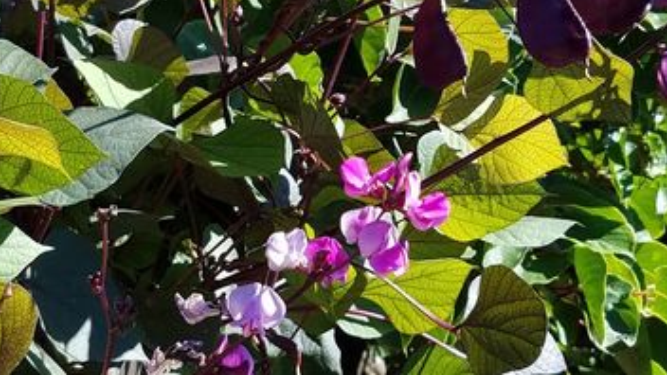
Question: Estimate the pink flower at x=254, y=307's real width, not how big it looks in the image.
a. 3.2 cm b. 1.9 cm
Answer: a.

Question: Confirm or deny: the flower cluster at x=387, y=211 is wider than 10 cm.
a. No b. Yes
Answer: a.

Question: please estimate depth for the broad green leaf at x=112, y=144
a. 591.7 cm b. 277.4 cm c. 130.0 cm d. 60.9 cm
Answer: c.

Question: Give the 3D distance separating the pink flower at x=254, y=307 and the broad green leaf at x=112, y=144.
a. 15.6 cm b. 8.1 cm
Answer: a.

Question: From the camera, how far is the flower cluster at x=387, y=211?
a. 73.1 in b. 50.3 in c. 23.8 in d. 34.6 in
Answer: b.

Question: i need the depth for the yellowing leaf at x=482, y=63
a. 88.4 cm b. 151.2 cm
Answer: b.

